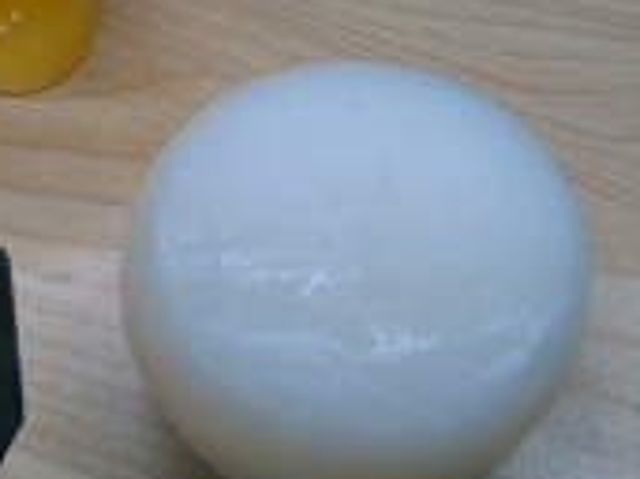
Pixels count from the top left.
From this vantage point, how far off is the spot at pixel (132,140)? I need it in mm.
Around 163 mm.
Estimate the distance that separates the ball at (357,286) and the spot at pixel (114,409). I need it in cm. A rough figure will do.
~5 cm
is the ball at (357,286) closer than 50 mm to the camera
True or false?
False.
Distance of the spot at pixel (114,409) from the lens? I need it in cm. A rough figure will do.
Approximately 13 cm.
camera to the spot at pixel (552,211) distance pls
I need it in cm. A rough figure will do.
It's about 11 cm away.
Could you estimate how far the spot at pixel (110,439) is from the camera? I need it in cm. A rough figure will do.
13 cm.
